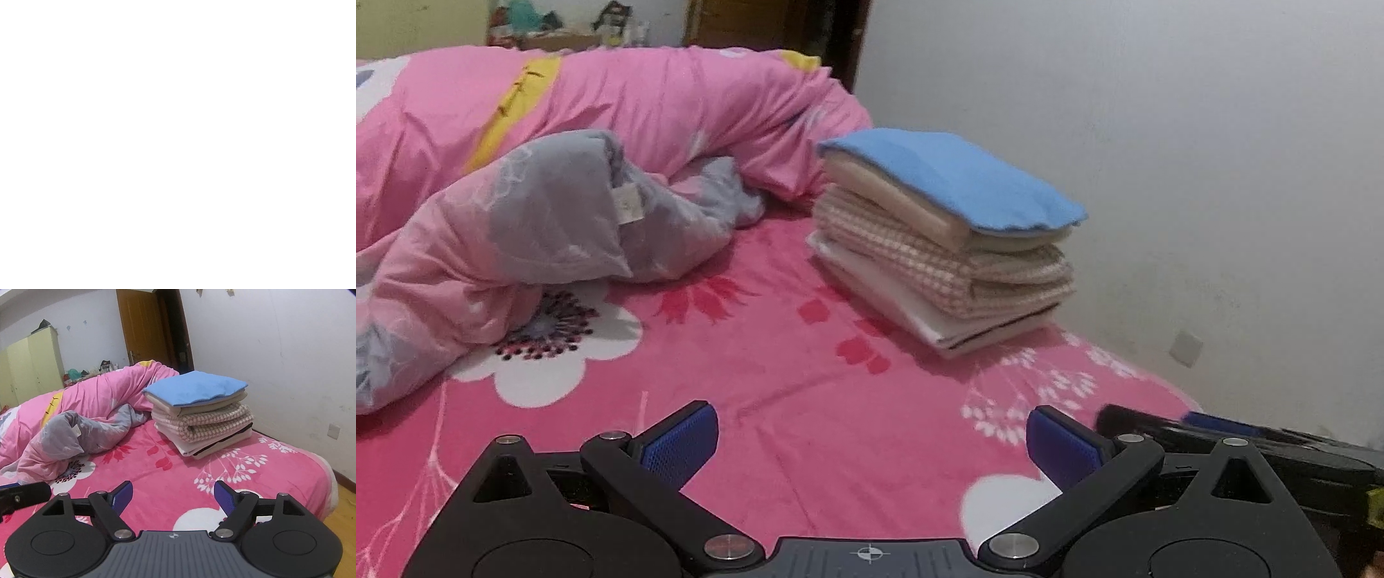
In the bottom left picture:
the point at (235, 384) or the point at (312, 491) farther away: The point at (235, 384).
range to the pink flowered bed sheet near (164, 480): 16.2 inches.
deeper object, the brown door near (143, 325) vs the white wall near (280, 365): The brown door.
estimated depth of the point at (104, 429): 22.6 inches.
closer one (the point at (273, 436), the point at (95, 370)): The point at (273, 436).
